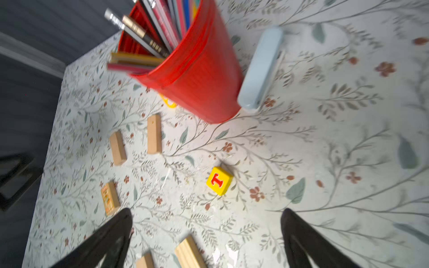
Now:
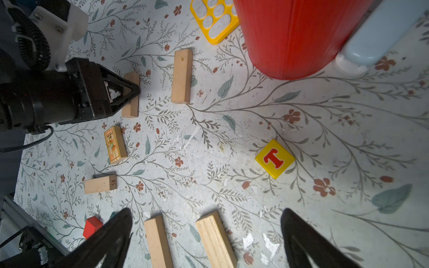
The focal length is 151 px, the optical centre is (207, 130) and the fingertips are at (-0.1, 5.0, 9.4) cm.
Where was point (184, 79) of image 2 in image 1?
[155, 136]
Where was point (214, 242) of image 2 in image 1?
[189, 263]
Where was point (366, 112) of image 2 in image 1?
[268, 135]
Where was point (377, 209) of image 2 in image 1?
[290, 201]
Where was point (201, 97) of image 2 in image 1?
[169, 146]
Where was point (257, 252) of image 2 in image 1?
[224, 263]
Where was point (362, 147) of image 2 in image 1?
[271, 159]
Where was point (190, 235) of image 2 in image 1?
[174, 264]
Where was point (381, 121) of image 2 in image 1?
[277, 138]
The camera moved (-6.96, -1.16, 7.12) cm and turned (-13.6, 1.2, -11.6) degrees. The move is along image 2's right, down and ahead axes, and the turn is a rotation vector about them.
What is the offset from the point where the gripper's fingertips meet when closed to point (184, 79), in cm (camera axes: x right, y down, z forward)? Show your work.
Same point in image 1: (155, 136)
Lens distortion: small
With the camera's turn undone = (155, 136) rotated by (13.6, -1.2, 11.6) degrees = (154, 88)
Disparity in x = 154 - 184 = -30 px
Pixels from centre = 154 - 207 = -53 px
Depth = (focal length * move right - pixels from centre * move ahead) / disparity = (151 * (-6.96) - (-53) * 7.12) / (-30) = (-1050.96 - (-377.36)) / (-30) = -673.6 / (-30) = 22.5 cm
Right of the camera ~ -3.4 cm
Down from the camera ~ -7.1 cm
Offset = (right, down, depth) - fingertips = (-3.4, -7.1, 22.5) - (-0.1, 5.0, 9.4) = (-3.3, -12.1, 13.1) cm
If I closed now, would that point be between the fingertips? no
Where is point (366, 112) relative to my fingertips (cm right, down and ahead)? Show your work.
Same point in image 1: (268, 135)
Lens distortion: small
With the camera's turn undone = (268, 135) rotated by (13.6, -1.2, 11.6) degrees = (266, 111)
Disparity in x = 266 - 366 = -100 px
Pixels from centre = 266 - 207 = 59 px
Depth = (focal length * move right - pixels from centre * move ahead) / disparity = (151 * (-6.96) - 59 * 7.12) / (-100) = (-1050.96 - 420.08) / (-100) = -1471.04 / (-100) = 14.7 cm
Right of the camera ~ 15.7 cm
Down from the camera ~ -1.6 cm
Offset = (right, down, depth) - fingertips = (15.7, -1.6, 14.7) - (-0.1, 5.0, 9.4) = (15.8, -6.6, 5.3) cm
If I closed now, would that point be between the fingertips? no
